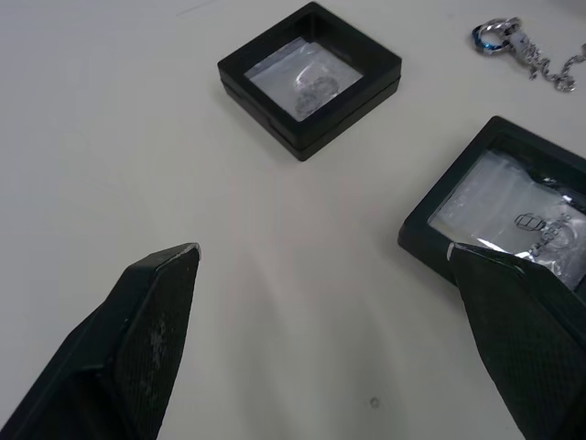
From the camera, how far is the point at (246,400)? 13.2 cm
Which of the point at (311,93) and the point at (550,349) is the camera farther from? The point at (311,93)
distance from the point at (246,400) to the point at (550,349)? 10.3 cm
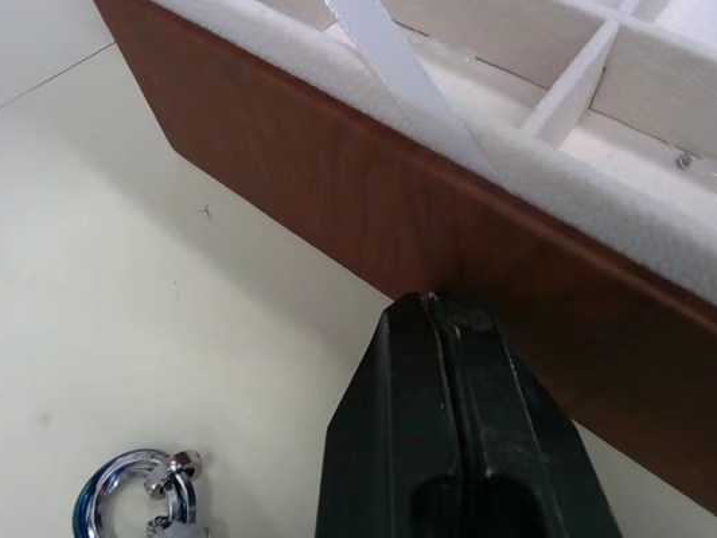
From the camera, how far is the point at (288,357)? 11.6 cm
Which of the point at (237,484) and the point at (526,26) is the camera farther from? The point at (526,26)
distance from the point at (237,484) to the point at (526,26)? 12.3 cm
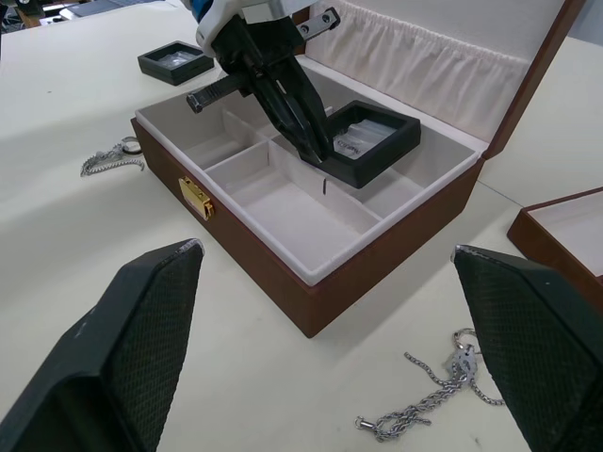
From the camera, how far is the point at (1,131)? 38.0 cm
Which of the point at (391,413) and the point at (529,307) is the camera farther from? The point at (391,413)
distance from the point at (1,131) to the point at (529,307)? 48.7 cm
